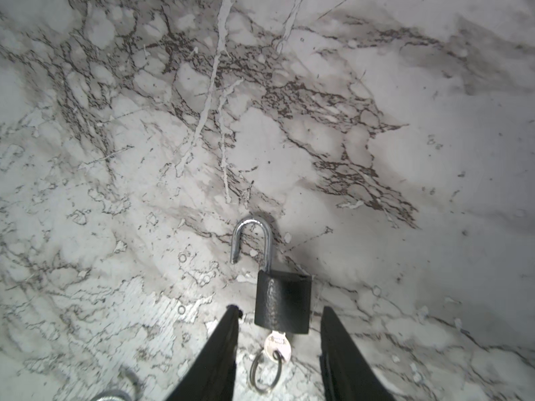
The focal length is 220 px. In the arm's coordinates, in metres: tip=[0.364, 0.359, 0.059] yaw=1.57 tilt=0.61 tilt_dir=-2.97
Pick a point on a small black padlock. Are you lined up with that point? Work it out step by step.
Small black padlock: at (282, 301)
Going straight down, the gripper lands at: (286, 295)
Error right in the picture ≈ -0.003 m
Error up in the picture ≈ -0.003 m
Picture right, in the arm's axes = (cos(yaw), sin(yaw)) = (cos(1.57), sin(1.57)) = (0.001, 1.000)
Picture up, in the arm's axes = (-sin(yaw), cos(yaw)) = (-1.000, 0.001)
Move = error right × picture right + error up × picture up = -0.003 × (0.001, 1.000) + (-0.003) × (-1.000, 0.001) = (0.003, -0.003) m
New position = tip + move = (0.364, 0.359) + (0.003, -0.003) = (0.367, 0.356) m
Distance to move = √(0.003² + (-0.003)²) = 0.004 m
Lined up (within 0.02 m)? 0.004 < 0.02, so yes
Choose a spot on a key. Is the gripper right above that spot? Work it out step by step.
Key: at (278, 343)
Going straight down, the gripper lands at: (286, 295)
Error right in the picture ≈ -0.006 m
Error up in the picture ≈ -0.028 m
Picture right, in the arm's axes = (cos(yaw), sin(yaw)) = (cos(1.57), sin(1.57)) = (0.001, 1.000)
Picture up, in the arm's axes = (-sin(yaw), cos(yaw)) = (-1.000, 0.001)
Move = error right × picture right + error up × picture up = -0.006 × (0.001, 1.000) + (-0.028) × (-1.000, 0.001) = (0.028, -0.006) m
New position = tip + move = (0.364, 0.359) + (0.028, -0.006) = (0.392, 0.353) m
Distance to move = √(0.028² + (-0.006)²) = 0.029 m
Lined up (within 0.02 m)? 0.029 ≥ 0.02, so no
